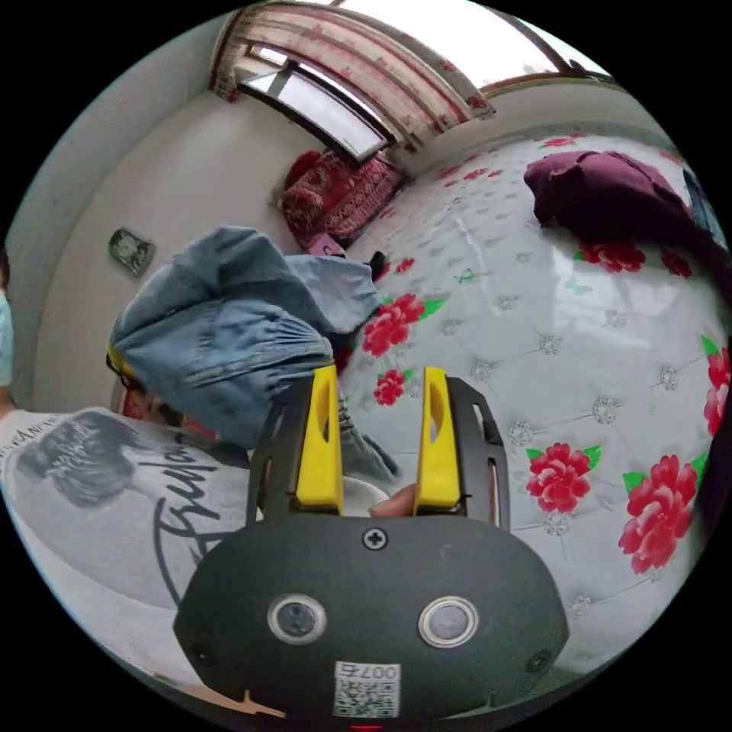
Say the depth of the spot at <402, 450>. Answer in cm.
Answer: The depth is 31.4 centimeters.
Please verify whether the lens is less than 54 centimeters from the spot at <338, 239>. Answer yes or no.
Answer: no
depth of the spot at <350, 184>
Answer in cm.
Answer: Maybe 115.5 centimeters.
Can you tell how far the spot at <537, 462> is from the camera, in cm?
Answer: Roughly 18.0 centimeters from the viewpoint.
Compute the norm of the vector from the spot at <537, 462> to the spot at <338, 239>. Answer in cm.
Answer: The distance is about 153.9 centimeters.
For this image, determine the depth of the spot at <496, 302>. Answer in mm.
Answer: Its depth is about 319 millimeters.
